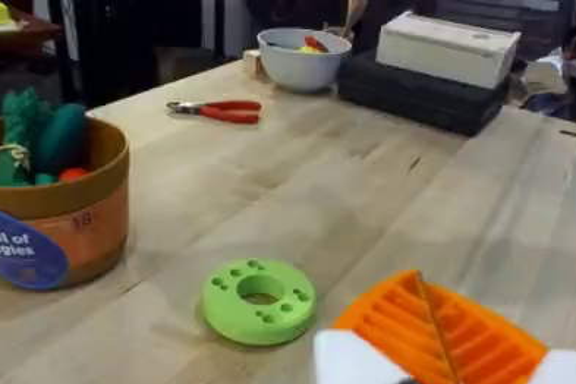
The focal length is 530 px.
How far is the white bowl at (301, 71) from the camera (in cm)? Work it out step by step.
Actual size ≈ 12.3 cm
Edge pixels: (261, 55), (339, 64)
Size in the image = √((339 - 261)² + (64 - 55)²) = 79 px
Depth = focal length × actual size / size in the image = 530 × 12.3 / 79 = 82.5 cm
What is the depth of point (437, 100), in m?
0.77
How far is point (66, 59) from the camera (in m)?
2.61
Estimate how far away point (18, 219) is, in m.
0.37
